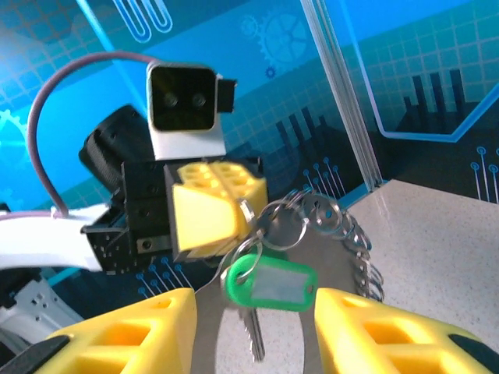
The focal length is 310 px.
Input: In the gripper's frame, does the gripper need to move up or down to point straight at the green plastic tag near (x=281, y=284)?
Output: Down
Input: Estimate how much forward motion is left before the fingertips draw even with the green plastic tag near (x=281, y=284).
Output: ~2.9 cm
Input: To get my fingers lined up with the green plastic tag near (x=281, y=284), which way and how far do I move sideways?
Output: Right 1.2 cm
